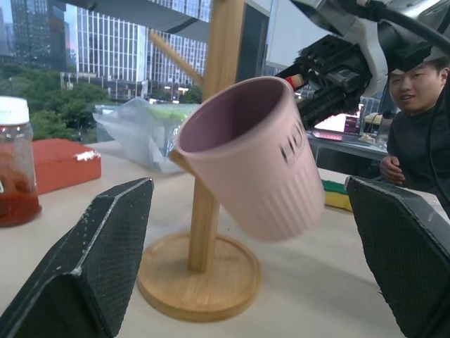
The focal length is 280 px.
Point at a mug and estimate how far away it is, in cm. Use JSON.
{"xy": [244, 144], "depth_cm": 15.4}
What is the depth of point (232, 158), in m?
0.158
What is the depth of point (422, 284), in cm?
6.0
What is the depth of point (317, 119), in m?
0.250
